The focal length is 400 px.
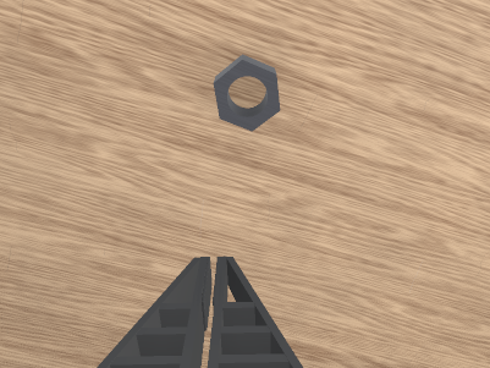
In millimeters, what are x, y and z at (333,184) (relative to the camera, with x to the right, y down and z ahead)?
(66, 0, 299)

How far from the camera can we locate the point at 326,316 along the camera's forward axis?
35.8 cm

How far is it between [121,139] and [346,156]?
0.16 metres

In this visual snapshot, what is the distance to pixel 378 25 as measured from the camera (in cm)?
25.1

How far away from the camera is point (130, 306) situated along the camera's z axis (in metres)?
0.35

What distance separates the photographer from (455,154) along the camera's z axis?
28.9 centimetres

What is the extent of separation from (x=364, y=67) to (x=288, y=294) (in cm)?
19.3

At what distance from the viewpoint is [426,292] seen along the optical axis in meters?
0.34

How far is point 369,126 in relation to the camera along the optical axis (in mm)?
280

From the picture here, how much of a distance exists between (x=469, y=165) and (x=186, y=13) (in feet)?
0.73

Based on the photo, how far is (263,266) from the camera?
333 millimetres

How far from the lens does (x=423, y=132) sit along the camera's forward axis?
0.28 m

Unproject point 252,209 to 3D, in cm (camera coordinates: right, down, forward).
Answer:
(0.6, 2.0, 30.9)

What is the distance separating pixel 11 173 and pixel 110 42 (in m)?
0.12
